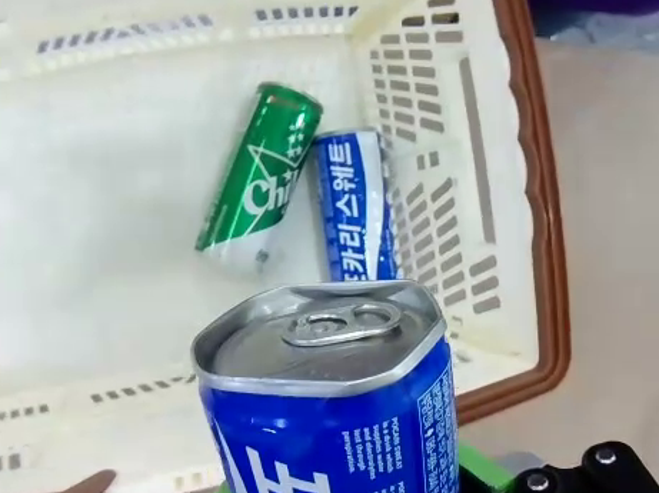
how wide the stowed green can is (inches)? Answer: Roughly 2.0 inches
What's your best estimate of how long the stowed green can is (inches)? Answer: Roughly 5.2 inches
